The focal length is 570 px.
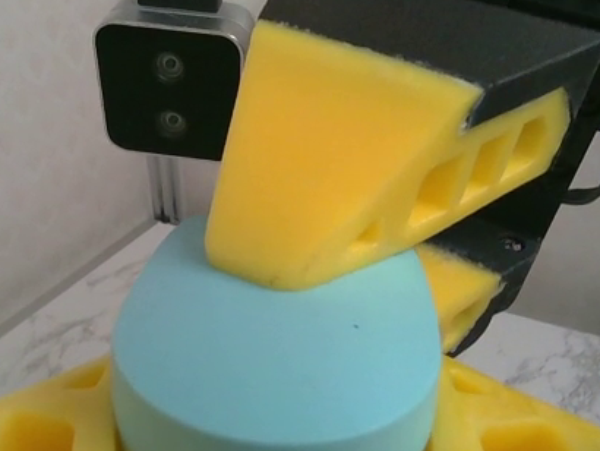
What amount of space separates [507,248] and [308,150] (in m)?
0.081

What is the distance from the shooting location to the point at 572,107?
0.320ft

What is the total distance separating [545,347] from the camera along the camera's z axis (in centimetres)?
62.3

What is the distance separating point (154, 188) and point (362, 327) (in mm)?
845

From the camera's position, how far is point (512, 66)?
0.075m

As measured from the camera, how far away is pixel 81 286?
2.304ft

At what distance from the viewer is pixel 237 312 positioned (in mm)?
69

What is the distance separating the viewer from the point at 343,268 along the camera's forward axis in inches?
3.00

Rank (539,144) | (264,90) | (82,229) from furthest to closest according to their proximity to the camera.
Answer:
1. (82,229)
2. (539,144)
3. (264,90)

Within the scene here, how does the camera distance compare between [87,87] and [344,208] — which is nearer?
[344,208]

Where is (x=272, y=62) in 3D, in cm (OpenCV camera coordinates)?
(-0.4, -2.2, 7.6)

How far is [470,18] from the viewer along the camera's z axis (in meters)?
0.084

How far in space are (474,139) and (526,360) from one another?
1.924ft

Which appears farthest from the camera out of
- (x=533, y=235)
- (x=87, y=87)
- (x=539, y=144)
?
(x=87, y=87)

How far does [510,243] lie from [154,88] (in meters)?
0.101

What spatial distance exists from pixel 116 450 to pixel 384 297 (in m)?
0.037

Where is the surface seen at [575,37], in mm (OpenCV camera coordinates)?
(41, -28, 85)

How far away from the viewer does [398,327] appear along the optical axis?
7.0 cm

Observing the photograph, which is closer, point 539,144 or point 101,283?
point 539,144

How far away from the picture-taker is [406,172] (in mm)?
71

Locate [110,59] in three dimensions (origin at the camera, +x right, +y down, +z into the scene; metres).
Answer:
(-0.052, -0.045, 0.152)

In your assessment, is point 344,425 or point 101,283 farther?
point 101,283

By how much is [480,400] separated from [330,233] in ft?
0.091
